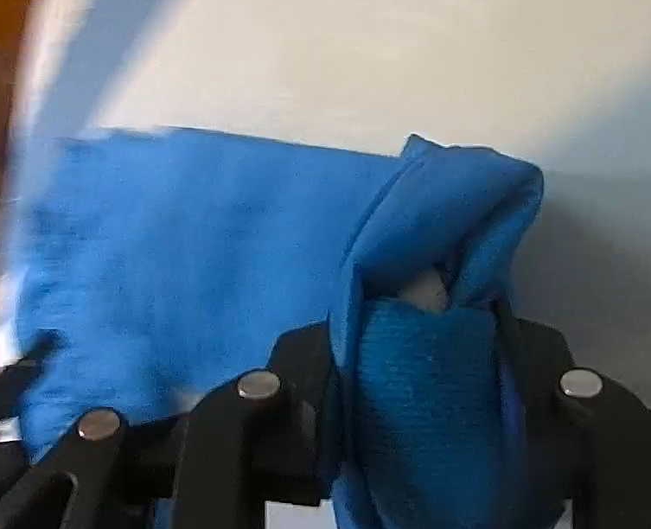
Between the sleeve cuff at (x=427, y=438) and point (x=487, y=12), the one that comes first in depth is the sleeve cuff at (x=427, y=438).
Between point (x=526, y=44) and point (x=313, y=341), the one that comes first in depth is point (x=313, y=341).
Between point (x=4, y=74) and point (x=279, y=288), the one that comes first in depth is point (x=279, y=288).
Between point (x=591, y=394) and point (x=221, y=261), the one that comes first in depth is point (x=591, y=394).
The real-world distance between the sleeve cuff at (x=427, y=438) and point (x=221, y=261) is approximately twenty-four centimetres.
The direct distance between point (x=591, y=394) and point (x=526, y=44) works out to eighteen centimetres.
